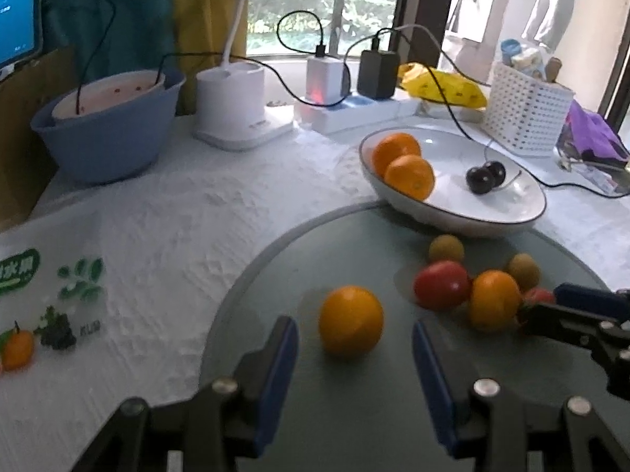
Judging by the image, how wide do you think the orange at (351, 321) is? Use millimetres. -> Looks like 31 millimetres.
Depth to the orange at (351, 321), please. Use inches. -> 5.7 inches, roughly.
